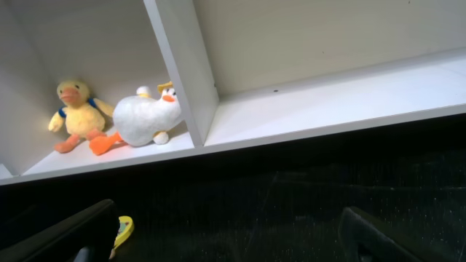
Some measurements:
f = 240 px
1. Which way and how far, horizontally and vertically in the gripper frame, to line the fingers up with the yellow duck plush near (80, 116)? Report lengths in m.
0.281 metres left; 0.103 metres down
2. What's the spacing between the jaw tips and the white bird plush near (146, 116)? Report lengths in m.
0.275 metres
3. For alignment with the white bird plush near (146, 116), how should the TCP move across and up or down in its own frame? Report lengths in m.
0.126 metres left; 0.067 metres down
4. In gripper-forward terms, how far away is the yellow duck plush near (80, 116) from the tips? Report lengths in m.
0.315 metres
